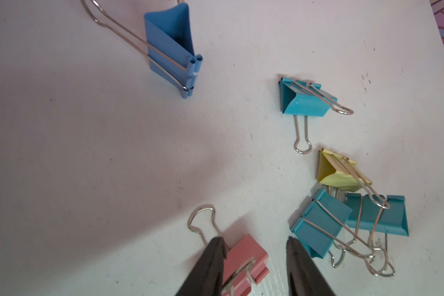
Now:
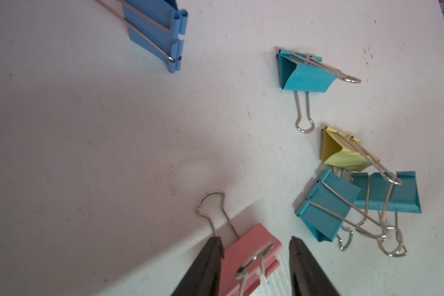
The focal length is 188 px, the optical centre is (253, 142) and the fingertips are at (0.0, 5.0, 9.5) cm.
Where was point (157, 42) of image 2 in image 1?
[174, 75]
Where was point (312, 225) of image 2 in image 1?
[305, 241]
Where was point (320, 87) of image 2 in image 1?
[318, 113]
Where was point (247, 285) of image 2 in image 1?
[239, 292]
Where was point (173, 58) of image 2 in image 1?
[187, 87]
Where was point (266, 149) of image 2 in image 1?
[265, 168]
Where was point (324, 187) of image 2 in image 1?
[318, 206]
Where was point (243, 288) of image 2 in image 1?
[235, 295]
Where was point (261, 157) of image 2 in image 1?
[260, 176]
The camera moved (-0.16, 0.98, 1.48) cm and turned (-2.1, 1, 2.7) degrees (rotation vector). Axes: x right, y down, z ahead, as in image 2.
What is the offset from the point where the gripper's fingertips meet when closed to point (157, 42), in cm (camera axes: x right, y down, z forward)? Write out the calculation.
Match in image 1: (174, 75)
Lens distortion: small
Corrected for the turn = (174, 75) rotated by (2.1, -1, -2.7) degrees = (166, 71)
Shift in y = 71 - 42 = 29 px
Pixels from centre = 71 - 142 = -71 px
Depth = (focal length × move down - pixels from centre × move ahead) / shift = (188 × 0.98 - (-71) × 1.48) / 29 = (184.24 - (-105.08)) / 29 = 289.32 / 29 = 10.0 cm
Right of the camera ≈ -5.1 cm
Down from the camera ≈ -5.0 cm
From the fingertips = (right, down, depth) - fingertips = (-5.1, -5.0, 10.0) - (0.0, 5.0, 9.5) = (-5.1, -10.0, 0.5) cm
Between the fingers? no
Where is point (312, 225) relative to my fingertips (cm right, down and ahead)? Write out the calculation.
Match in image 1: (305, 241)
Lens distortion: small
Corrected for the turn = (305, 241) rotated by (2.1, -1, -2.7) degrees = (305, 230)
Shift in x = 305 - 312 = -7 px, too small to triangulate
Depth ≈ 15.1 cm
Right of the camera ≈ 4.7 cm
Down from the camera ≈ 6.2 cm
From the fingertips = (right, down, depth) - fingertips = (4.7, 6.2, 15.1) - (0.0, 5.0, 9.5) = (4.7, 1.2, 5.6) cm
Between the fingers? no
